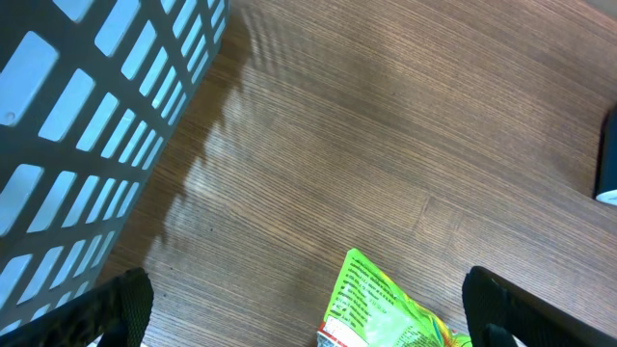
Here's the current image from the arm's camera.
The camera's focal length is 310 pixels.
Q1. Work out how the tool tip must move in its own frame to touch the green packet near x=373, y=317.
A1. 5.2 cm to the right, then 14.0 cm down, then 10.3 cm forward

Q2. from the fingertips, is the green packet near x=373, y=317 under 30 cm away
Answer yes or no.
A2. yes

